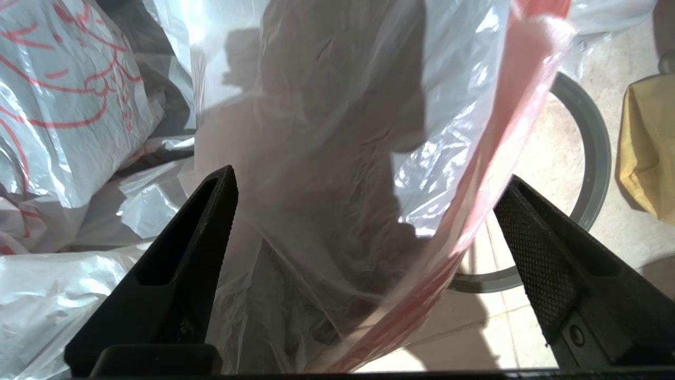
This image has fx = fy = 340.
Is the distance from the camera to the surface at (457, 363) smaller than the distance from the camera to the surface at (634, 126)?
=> No.
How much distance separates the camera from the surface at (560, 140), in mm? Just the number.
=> 367
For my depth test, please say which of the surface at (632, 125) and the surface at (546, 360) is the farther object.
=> surface at (546, 360)
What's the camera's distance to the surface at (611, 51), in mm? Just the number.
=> 346
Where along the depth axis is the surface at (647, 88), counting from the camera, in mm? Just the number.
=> 345
